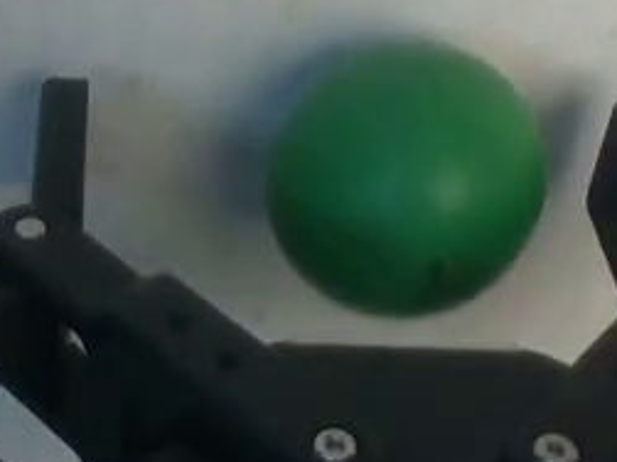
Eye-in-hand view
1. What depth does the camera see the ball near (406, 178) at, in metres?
0.217 m
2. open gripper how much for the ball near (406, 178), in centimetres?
4.0 cm
